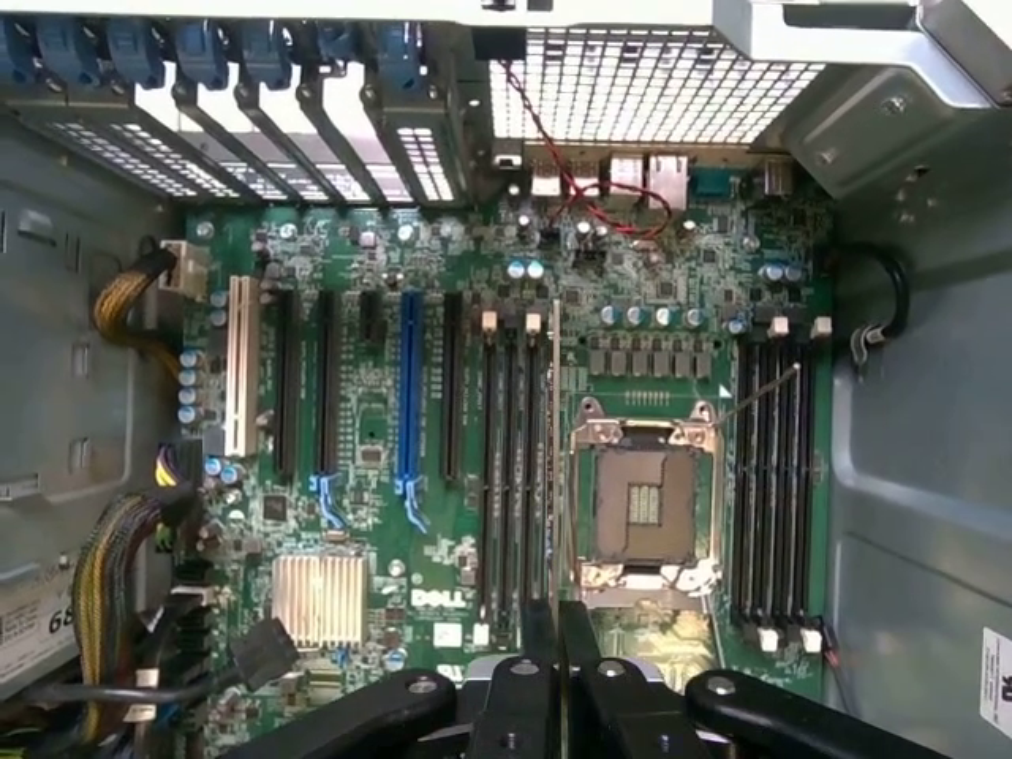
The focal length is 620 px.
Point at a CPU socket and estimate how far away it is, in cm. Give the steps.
Position in the image: (644, 502)
Edge pixels: (642, 599), (646, 419)
Span in the image = √((646 − 642)² + (599 − 419)²) = 180 px
Real span ≈ 8.6 cm
Depth = focal length × real span / span in the image = 620 × 8.6 / 180 = 29.6 cm
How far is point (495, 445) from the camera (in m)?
0.306
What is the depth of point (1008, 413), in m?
0.198
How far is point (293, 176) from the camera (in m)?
0.269
